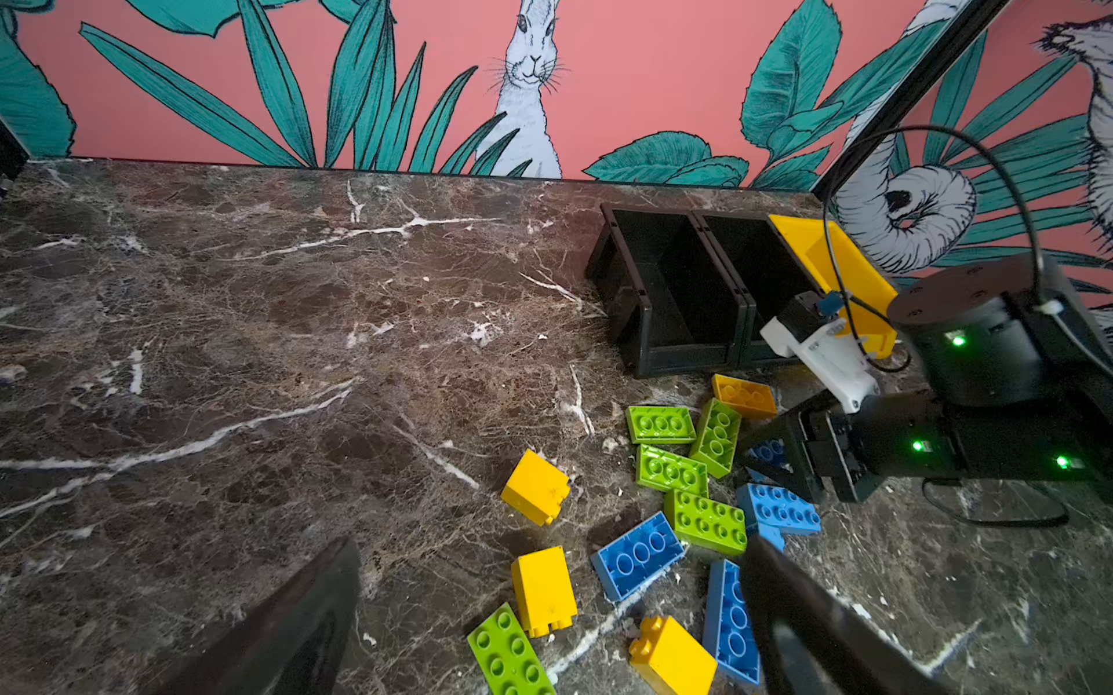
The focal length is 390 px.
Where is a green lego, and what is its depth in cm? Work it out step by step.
Pixel: (709, 525)
Opposite edges: (697, 545), (713, 501)
Size in pixels = √((713 - 697)² + (545 - 501)²) = 47 px
True size ≈ 3.7 cm
Depth = focal length · true size / size in pixels = 390 · 3.7 / 47 = 30.7 cm
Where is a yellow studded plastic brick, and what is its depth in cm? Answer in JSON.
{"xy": [670, 659], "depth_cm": 25.0}
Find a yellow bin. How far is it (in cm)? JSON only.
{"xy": [801, 233], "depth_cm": 53.7}
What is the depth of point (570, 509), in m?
0.319
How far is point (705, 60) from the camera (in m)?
0.549
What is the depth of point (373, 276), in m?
0.400
